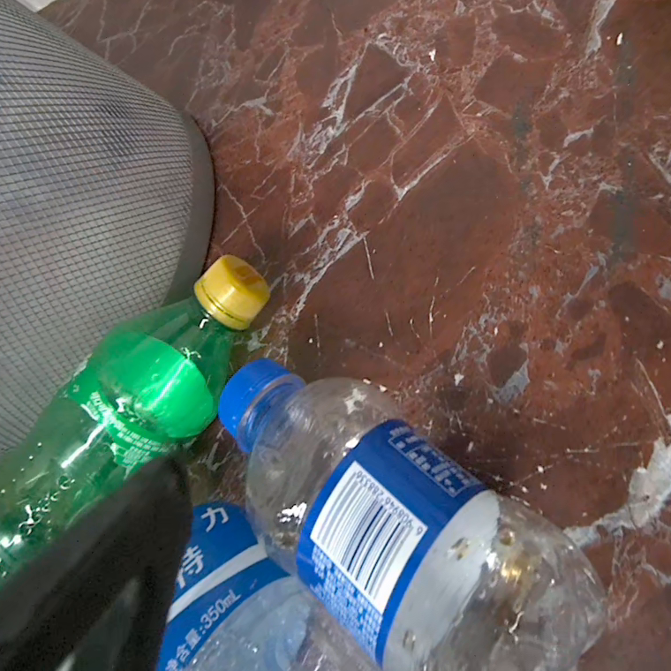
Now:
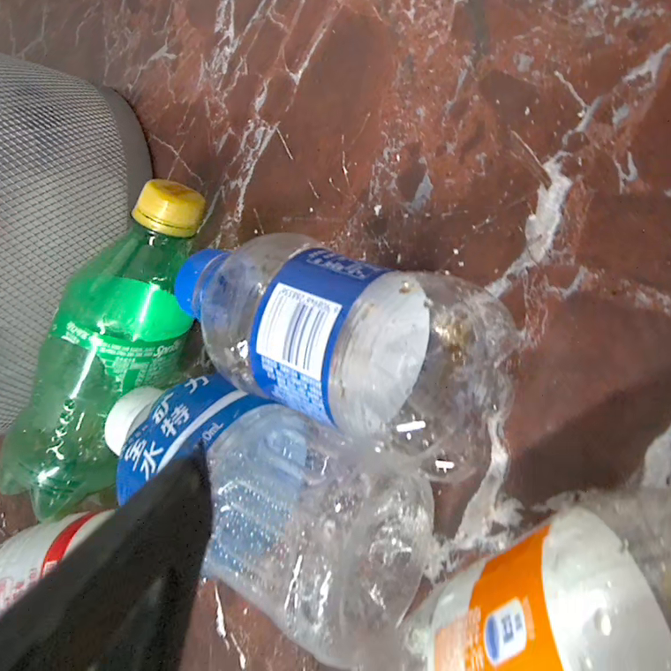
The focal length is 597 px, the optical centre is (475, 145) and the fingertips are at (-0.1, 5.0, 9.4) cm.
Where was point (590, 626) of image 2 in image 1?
out of view
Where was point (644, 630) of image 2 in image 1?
out of view
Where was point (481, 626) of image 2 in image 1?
out of view
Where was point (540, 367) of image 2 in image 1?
[615, 656]
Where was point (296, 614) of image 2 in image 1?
out of view
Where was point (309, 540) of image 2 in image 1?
out of view
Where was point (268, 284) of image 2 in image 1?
[342, 457]
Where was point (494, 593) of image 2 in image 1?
out of view
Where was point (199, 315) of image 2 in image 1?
[245, 448]
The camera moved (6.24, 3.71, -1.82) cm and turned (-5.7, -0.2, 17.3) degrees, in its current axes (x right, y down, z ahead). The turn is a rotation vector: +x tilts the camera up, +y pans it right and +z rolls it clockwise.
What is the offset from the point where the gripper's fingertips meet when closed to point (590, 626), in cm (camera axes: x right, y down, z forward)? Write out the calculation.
Same point in image 1: out of view, so can't triangulate
Estimated depth ~ 14.6 cm
Right of the camera ~ 2.8 cm
Down from the camera ~ 11.0 cm
Offset = (right, down, depth) - fingertips = (2.8, 11.0, 14.6) - (-0.1, 5.0, 9.4) = (2.9, 6.0, 5.2) cm
Between the fingers? no
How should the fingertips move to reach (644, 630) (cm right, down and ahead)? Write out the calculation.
Same point in image 1: out of view, so can't triangulate
Estimated depth ~ 14.3 cm
Right of the camera ~ 4.1 cm
Down from the camera ~ 10.9 cm
Offset = (right, down, depth) - fingertips = (4.1, 10.9, 14.3) - (-0.1, 5.0, 9.4) = (4.2, 5.9, 4.9) cm
Between the fingers? no
